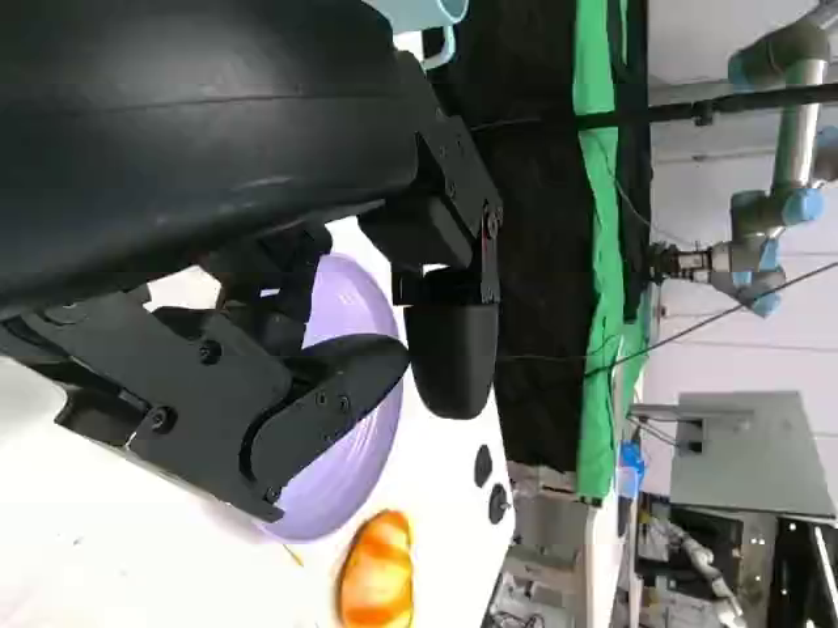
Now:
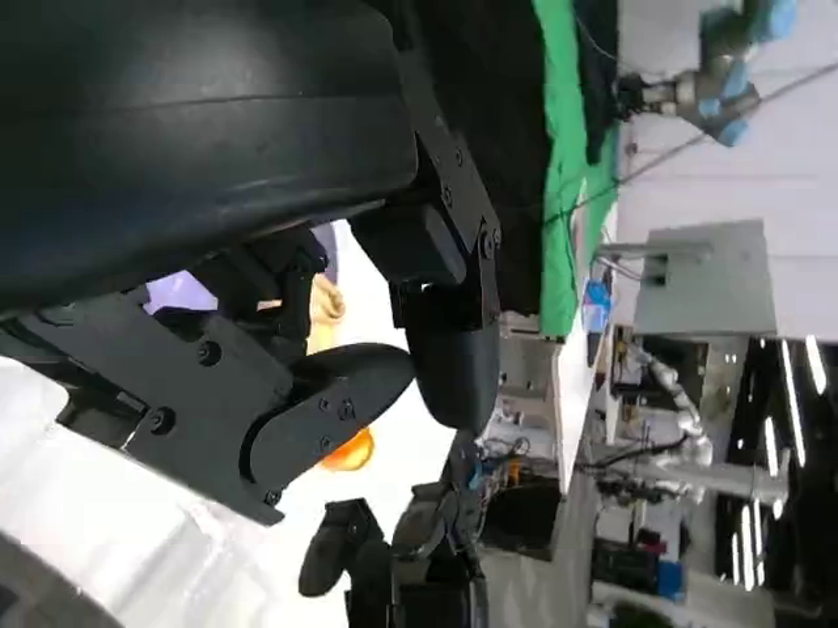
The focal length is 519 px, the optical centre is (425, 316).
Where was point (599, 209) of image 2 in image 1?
[634, 368]
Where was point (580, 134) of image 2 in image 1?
[620, 293]
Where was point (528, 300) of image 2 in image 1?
[564, 457]
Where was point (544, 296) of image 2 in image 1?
[581, 453]
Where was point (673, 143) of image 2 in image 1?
[702, 310]
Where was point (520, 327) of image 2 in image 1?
[553, 485]
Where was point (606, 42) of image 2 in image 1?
[643, 211]
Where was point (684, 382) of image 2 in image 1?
[718, 566]
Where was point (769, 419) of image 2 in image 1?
[810, 621]
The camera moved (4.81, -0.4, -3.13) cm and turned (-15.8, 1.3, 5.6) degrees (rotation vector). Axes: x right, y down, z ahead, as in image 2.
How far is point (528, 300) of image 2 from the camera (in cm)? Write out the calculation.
Match in image 1: (564, 457)
Lens distortion: small
Corrected for the turn = (564, 457) rotated by (15.8, -1.3, -5.6) degrees = (553, 297)
Shift in x = 553 − 528 = 25 px
Pixels from centre = 553 − 425 = 128 px
Depth = (focal length × move right − pixels from centre × move ahead) ÷ shift = (519 × 4.81 − 128 × (-3.13)) ÷ 25 = (2496.39 − (-400.64)) ÷ 25 = 2897.03 ÷ 25 = 115.9 cm
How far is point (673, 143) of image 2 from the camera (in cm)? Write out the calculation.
Match in image 1: (702, 310)
Lens distortion: small
Corrected for the turn = (702, 310) rotated by (15.8, -1.3, -5.6) degrees = (691, 136)
Shift in x = 691 − 673 = 18 px
Pixels from centre = 691 − 425 = 266 px
Depth = (focal length × move right − pixels from centre × move ahead) ÷ shift = (519 × 4.81 − 266 × (-3.13)) ÷ 18 = (2496.39 − (-832.58)) ÷ 18 = 3328.97 ÷ 18 = 184.9 cm
